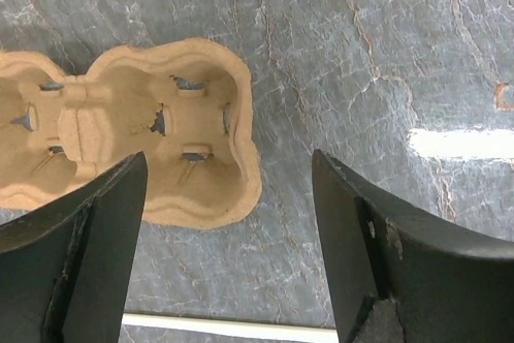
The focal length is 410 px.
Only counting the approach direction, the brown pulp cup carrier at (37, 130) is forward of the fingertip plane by 99 mm.
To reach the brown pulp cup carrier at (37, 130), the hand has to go left.
